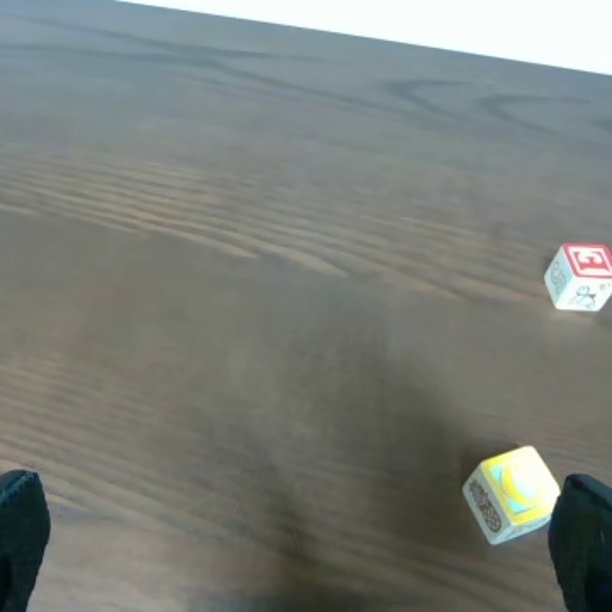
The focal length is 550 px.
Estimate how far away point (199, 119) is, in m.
0.469
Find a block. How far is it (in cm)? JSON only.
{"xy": [512, 487], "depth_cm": 24.4}
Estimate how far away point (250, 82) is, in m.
0.511
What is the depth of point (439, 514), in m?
0.267
